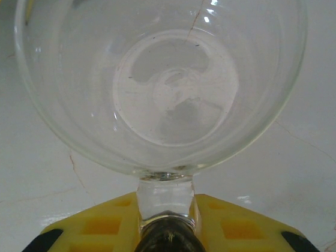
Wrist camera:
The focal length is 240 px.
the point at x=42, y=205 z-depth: 22 cm
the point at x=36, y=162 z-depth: 21 cm
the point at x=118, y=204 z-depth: 8 cm
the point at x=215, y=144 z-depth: 17 cm
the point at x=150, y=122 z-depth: 16 cm
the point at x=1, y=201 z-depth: 22 cm
